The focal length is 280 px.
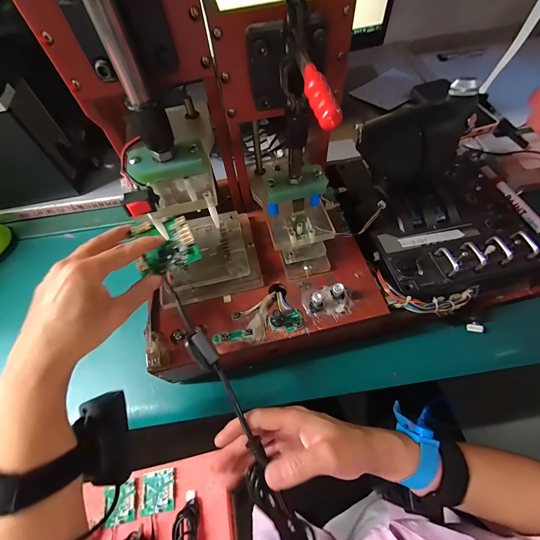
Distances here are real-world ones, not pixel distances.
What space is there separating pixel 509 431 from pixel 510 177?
1.242 metres

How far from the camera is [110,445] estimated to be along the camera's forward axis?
0.233 meters

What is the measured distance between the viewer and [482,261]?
11.82 inches

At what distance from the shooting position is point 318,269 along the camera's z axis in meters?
0.307

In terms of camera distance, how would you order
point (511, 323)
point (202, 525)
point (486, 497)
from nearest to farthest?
1. point (486, 497)
2. point (511, 323)
3. point (202, 525)

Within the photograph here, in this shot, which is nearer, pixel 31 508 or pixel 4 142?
pixel 31 508

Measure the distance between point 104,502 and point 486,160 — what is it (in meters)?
0.894

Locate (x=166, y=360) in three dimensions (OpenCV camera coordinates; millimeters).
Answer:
(-101, 89, 270)

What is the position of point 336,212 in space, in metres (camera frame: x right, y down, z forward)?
(0.084, -0.073, 0.350)

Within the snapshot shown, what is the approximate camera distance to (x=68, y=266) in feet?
0.683

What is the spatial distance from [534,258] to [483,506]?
263 mm

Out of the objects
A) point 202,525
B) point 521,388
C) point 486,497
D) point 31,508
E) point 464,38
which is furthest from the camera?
point 521,388

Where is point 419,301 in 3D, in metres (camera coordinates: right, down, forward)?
(0.160, 0.034, 0.294)

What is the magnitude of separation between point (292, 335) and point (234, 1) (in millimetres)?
537

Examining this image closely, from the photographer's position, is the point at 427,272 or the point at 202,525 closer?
the point at 427,272

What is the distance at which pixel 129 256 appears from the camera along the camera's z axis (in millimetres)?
231

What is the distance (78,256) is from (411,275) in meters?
0.323

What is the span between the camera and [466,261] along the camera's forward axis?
315mm

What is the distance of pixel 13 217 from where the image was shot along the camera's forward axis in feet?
1.569

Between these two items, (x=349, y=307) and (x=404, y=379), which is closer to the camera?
(x=349, y=307)

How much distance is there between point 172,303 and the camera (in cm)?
30.1

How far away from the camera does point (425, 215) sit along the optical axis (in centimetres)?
34.9

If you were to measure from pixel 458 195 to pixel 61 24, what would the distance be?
430 millimetres
